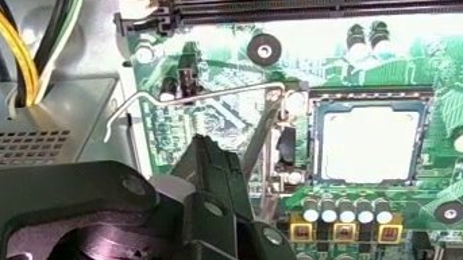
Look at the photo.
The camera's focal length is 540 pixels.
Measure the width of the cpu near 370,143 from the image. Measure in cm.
~3.9 cm
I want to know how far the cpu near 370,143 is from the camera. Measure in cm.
~19.9 cm
